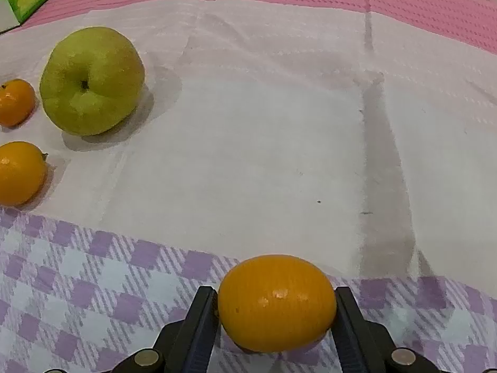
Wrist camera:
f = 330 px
Sweeping a ruler's edge top-to-bottom across the picture, which object does it meet first, the smooth round orange fruit at (276, 300) or the green apple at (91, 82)?
the green apple
Which has fewer pixel columns between it and the image's right edge: the smooth round orange fruit at (276, 300) or the green apple?
the smooth round orange fruit
Starting from the middle of the photo, should the arm slide right or left to touch the green apple?
left
